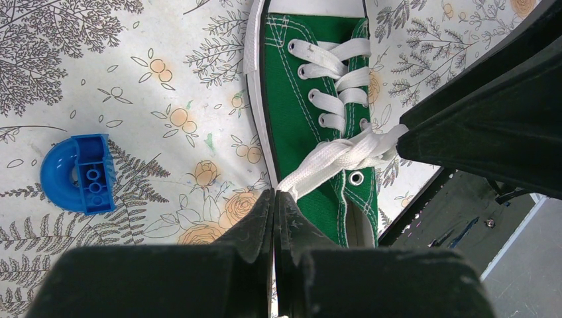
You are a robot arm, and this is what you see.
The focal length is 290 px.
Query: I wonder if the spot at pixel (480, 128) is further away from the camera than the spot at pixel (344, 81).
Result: No.
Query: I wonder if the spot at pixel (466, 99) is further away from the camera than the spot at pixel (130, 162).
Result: No.
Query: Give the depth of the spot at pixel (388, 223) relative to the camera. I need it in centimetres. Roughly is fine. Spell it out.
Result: Twenty-seven centimetres.
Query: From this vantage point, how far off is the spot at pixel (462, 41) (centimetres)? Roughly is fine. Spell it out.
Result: Twenty-eight centimetres.
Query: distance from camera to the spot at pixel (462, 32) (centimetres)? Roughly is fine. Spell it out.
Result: Twenty-eight centimetres.
